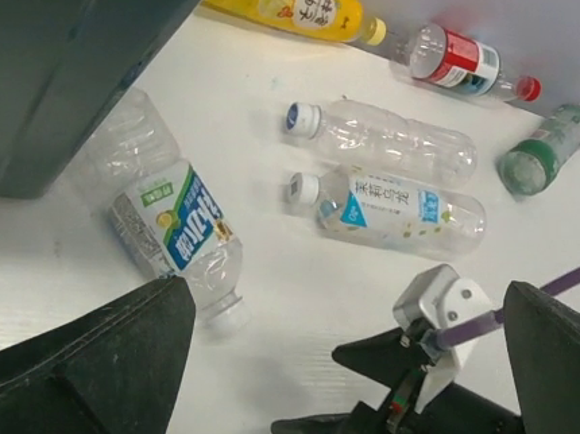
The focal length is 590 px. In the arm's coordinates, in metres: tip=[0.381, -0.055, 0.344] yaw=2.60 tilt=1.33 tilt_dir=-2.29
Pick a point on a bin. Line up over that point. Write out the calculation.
Bin: pixel (41, 43)
Where the gripper would land: (87, 394)
Offset right in the picture ≈ -0.080 m
Offset up in the picture ≈ 0.105 m
Picture right, in the arm's axes = (cos(yaw), sin(yaw)) = (cos(2.60), sin(2.60)) = (-0.857, 0.516)
Picture up, in the arm's axes = (-sin(yaw), cos(yaw)) = (-0.516, -0.857)
Move = offset right × picture right + offset up × picture up = -0.080 × (-0.857, 0.516) + 0.105 × (-0.516, -0.857) = (0.014, -0.131) m
Goal = tip + move = (0.381, -0.055) + (0.014, -0.131) = (0.395, -0.186) m
Distance to move = √(0.014² + (-0.131)²) = 0.132 m
Lined up before the move (within 0.02 m)? 0.132 ≥ 0.02, so no
